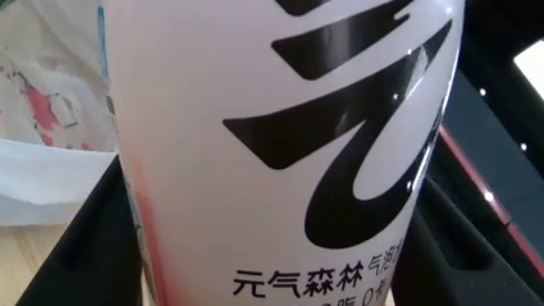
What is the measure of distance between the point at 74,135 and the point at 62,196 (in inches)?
7.62

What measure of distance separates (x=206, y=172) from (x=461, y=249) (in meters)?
0.058

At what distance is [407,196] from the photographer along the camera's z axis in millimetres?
75

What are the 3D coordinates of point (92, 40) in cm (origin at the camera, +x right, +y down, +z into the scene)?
(-17.4, -11.0, 39.3)

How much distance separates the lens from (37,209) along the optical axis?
20.8cm

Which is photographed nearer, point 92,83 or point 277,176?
point 277,176

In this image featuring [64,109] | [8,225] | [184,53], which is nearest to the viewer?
[184,53]

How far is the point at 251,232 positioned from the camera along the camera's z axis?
2.60 inches

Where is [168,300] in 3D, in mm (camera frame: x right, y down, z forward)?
(-20, 28, 77)

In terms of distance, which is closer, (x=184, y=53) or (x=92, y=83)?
(x=184, y=53)

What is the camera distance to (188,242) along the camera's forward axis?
0.224ft

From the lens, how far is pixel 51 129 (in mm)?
343

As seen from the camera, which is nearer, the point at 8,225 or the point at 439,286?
the point at 439,286

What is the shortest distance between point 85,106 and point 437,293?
39.6 cm

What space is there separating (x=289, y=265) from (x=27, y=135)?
297 millimetres

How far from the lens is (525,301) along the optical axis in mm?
77

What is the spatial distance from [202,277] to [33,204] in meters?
0.172

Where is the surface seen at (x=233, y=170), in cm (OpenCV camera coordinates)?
(-0.6, 0.3, 6.2)

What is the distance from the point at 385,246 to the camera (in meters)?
0.077

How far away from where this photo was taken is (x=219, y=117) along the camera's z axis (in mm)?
58

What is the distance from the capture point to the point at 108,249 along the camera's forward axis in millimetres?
81

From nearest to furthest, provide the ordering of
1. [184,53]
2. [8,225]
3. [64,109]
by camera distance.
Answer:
[184,53] < [8,225] < [64,109]
